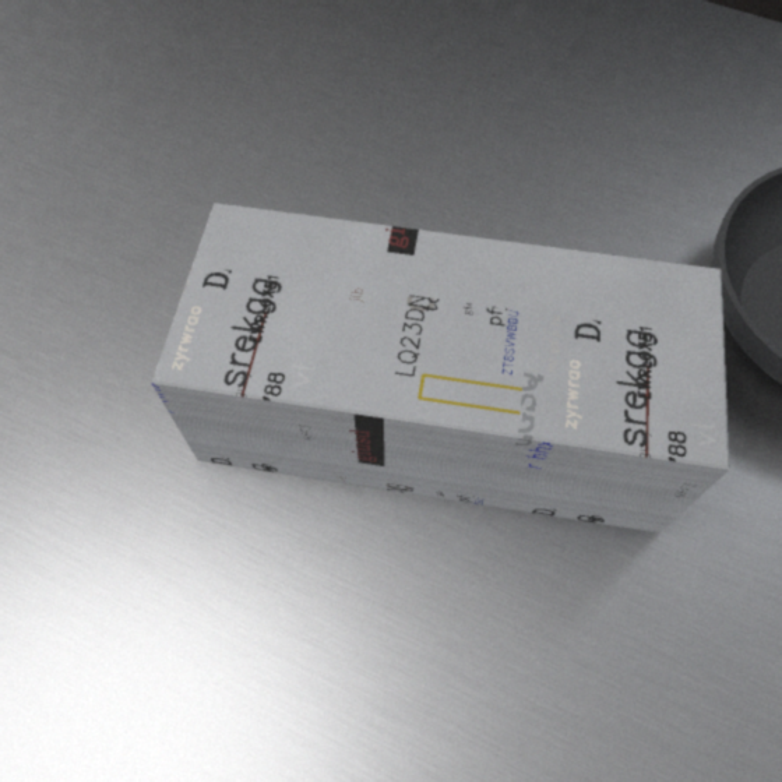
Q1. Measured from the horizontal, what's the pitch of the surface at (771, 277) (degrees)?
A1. 0

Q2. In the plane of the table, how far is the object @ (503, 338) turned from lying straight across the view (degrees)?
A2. 9

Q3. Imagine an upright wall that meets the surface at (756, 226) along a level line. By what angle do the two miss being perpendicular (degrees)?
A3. 45

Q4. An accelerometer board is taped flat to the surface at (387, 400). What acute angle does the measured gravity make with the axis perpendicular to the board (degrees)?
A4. 0

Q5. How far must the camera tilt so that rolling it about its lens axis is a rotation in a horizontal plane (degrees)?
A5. 27

